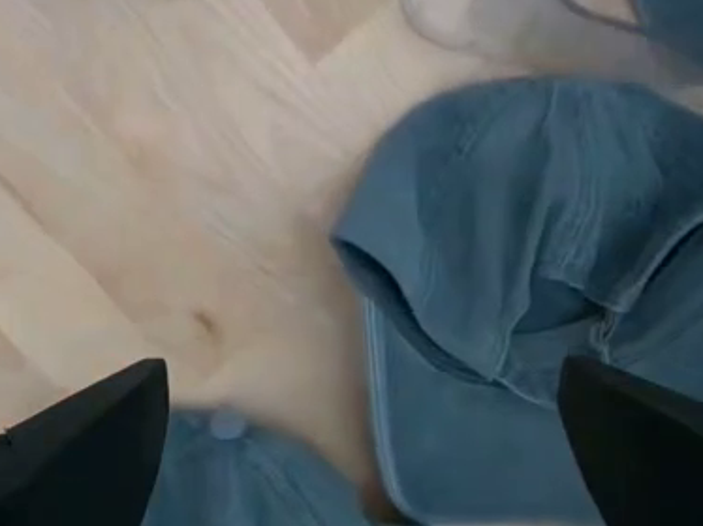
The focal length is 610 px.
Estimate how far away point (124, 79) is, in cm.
27.6
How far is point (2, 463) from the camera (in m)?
0.07
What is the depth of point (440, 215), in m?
0.28
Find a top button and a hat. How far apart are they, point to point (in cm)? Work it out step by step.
Top button: at (230, 425), depth ≈ 28.4 cm
Hat: at (568, 218), depth ≈ 28.1 cm
Offset across the image ≈ 18.6 cm
Depth offset = 28.4 − 28.1 = 0.3 cm
Total distance = √(offset across the image² + depth offset²) = √(18.6² + 0.3²) = 18.6 cm
